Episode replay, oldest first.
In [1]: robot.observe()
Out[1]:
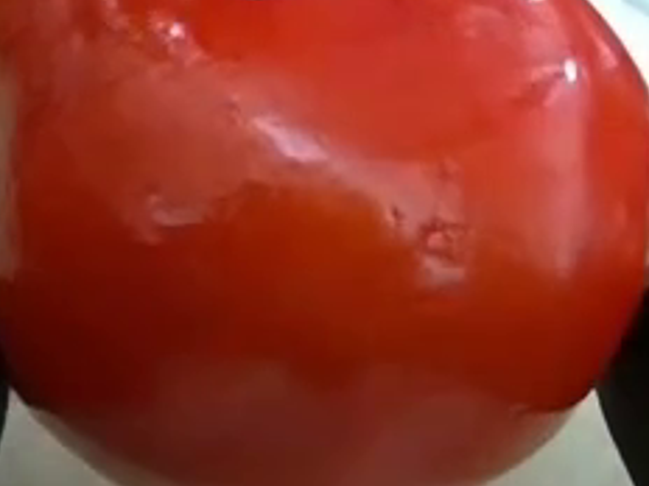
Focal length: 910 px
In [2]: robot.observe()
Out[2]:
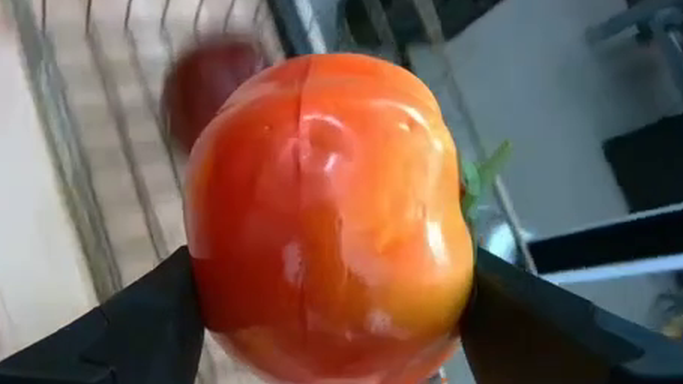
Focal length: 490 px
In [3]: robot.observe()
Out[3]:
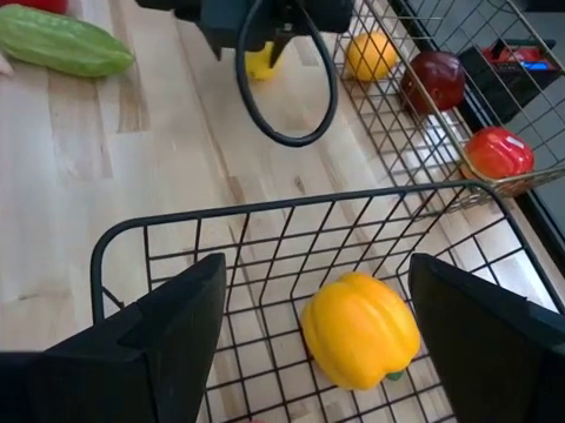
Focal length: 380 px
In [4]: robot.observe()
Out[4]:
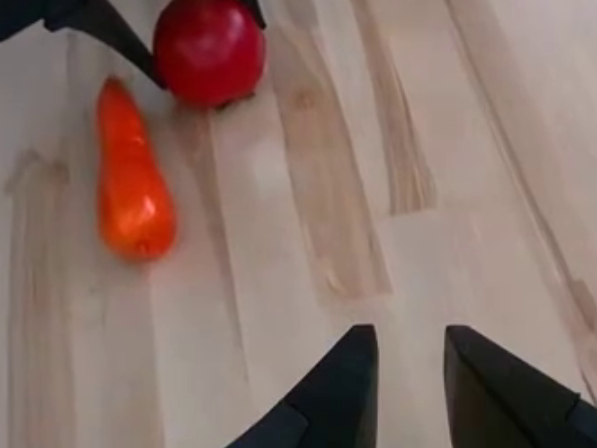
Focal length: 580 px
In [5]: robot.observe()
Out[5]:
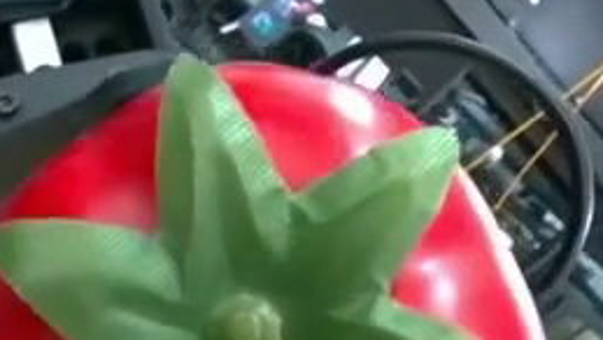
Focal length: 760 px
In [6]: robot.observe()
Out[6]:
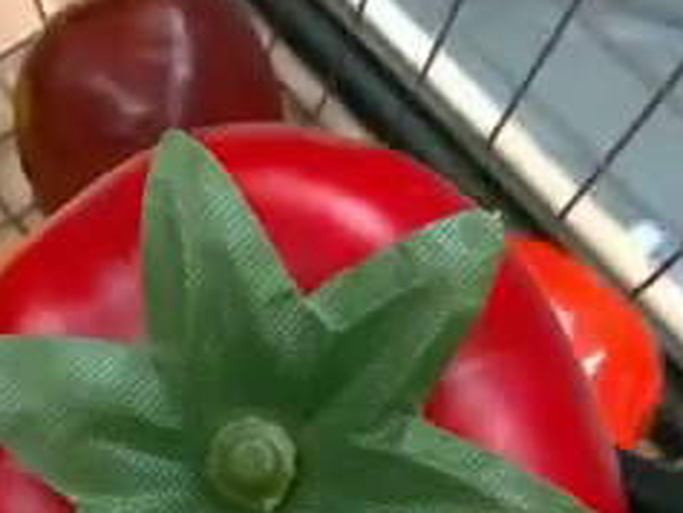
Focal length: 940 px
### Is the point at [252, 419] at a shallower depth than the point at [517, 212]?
Yes.

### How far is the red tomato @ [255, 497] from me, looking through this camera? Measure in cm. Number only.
7.3

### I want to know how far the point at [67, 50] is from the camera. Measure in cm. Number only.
24.7

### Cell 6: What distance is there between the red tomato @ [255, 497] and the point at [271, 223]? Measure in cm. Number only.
2.3

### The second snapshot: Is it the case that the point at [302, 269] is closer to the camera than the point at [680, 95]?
Yes.

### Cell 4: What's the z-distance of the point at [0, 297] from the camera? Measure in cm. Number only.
34.5

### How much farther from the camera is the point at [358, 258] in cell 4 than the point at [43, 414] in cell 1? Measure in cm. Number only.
24.8

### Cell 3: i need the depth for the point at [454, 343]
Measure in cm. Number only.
8.4

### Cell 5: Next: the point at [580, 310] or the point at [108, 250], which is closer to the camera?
point at [108, 250]

